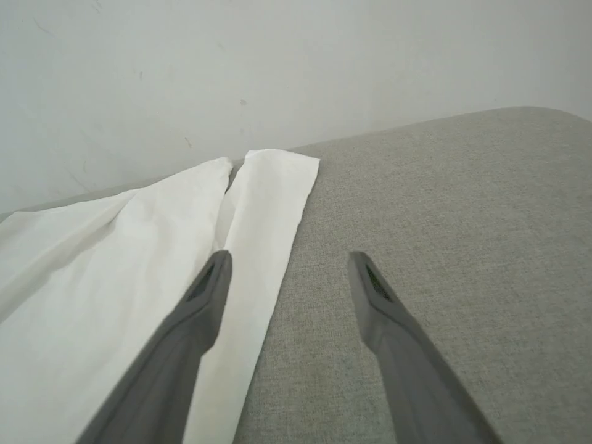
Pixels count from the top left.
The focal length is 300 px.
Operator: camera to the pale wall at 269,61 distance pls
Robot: Depth: 484 mm.
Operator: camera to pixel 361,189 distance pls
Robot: Depth: 283 mm.
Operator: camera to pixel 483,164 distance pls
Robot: Depth: 283 mm.
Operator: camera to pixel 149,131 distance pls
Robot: Depth: 555 mm.
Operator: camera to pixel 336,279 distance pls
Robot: Depth: 204 mm.
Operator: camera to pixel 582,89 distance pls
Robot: Depth: 508 mm.
